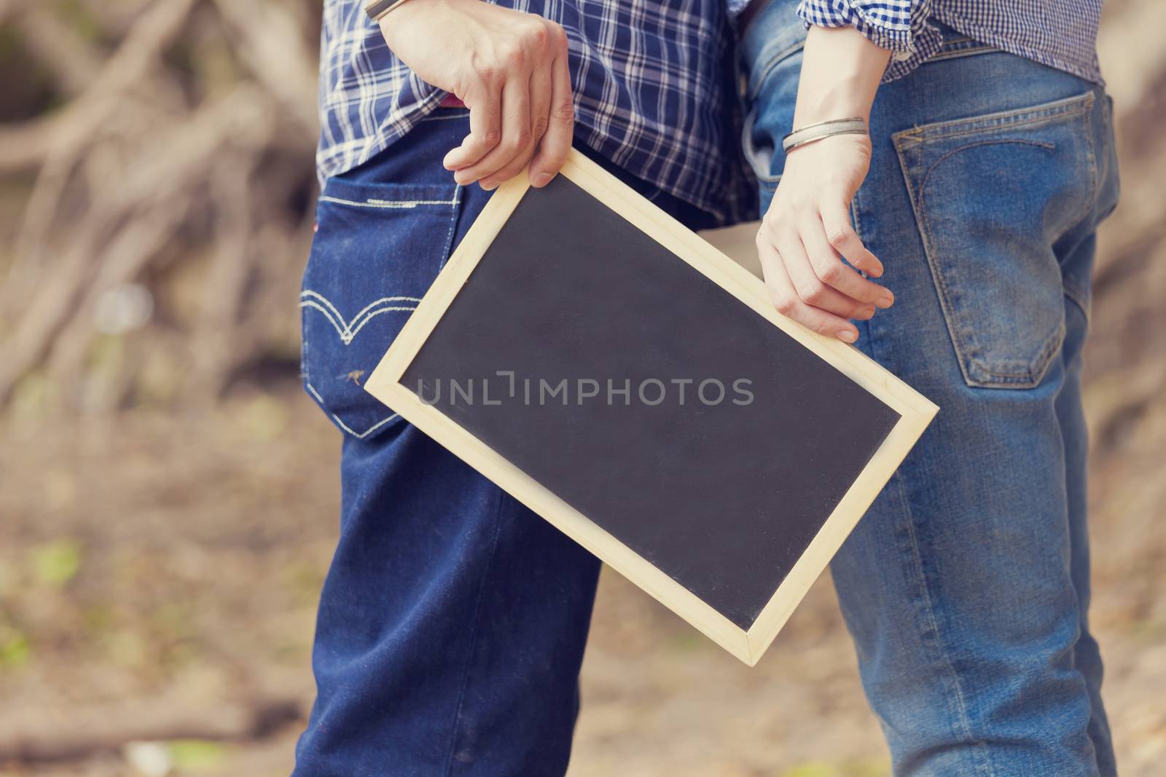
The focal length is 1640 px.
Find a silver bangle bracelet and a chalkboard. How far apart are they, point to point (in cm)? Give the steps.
Silver bangle bracelet: at (823, 132), depth ≈ 102.1 cm
Chalkboard: at (651, 401), depth ≈ 105.5 cm
Offset in the image plane ≈ 19.8 cm
Depth offset = 105.5 − 102.1 = 3.4 cm
Straight-line distance = √(offset in the image plane² + depth offset²) = √(19.8² + 3.4²) = 20.1 cm
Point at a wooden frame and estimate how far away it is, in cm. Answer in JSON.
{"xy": [580, 523], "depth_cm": 104.3}
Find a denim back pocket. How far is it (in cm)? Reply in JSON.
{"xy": [1000, 229], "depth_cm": 105.0}
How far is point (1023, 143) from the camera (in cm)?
105.4
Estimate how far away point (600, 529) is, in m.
1.05
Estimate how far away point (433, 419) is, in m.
1.04
